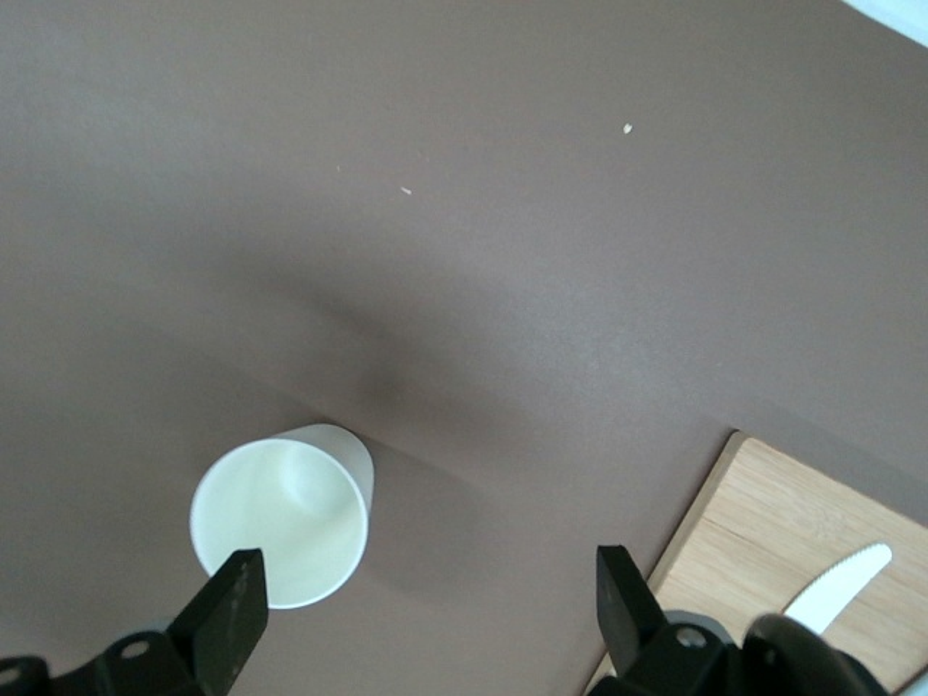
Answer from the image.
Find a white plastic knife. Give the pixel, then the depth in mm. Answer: (844, 585), 302 mm
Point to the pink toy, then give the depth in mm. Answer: not visible
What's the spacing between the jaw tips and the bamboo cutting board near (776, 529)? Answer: 227 mm
